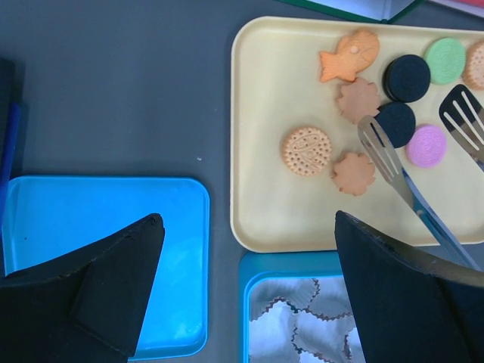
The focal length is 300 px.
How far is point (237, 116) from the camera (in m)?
0.282
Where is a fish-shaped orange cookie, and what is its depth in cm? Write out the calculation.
Location: (357, 51)
Opposite edges: (321, 76), (377, 39)
Span in pixels = √((377 − 321)² + (76 − 39)²) = 67 px
Real span ≈ 6.0 cm
Depth = focal length × real span / span in pixels = 300 × 6.0 / 67 = 26.9 cm
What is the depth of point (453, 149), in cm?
31.6
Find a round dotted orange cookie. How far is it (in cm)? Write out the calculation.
Location: (306, 147)
Opposite edges: (291, 170), (321, 130)
Span in pixels = √((321 − 291)² + (170 − 130)²) = 50 px
Real span ≈ 4.9 cm
Depth = focal length × real span / span in pixels = 300 × 4.9 / 50 = 29.4 cm
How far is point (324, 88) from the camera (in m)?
0.289
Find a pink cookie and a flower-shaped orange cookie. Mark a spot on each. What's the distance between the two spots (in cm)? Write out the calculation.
Pink cookie: pixel (426, 149), depth ≈ 30.7 cm
Flower-shaped orange cookie: pixel (355, 170), depth ≈ 29.2 cm
Gap across the image ≈ 8.3 cm
Depth gap = 30.7 − 29.2 = 1.5 cm
Straight-line distance = √(gap across the image² + depth gap²) = √(8.3² + 1.5²) = 8.4 cm
